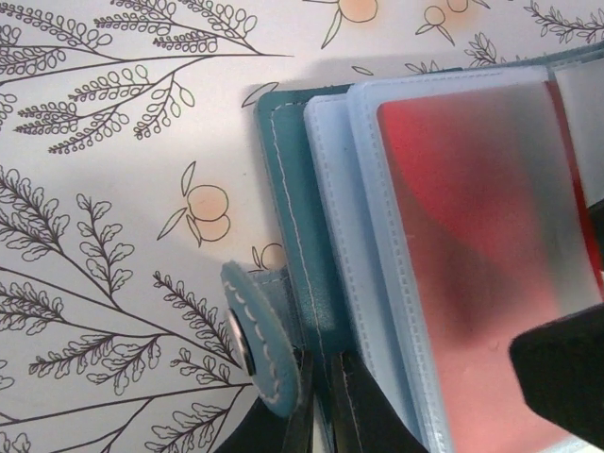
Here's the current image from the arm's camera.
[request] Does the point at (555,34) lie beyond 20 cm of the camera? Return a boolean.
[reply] false
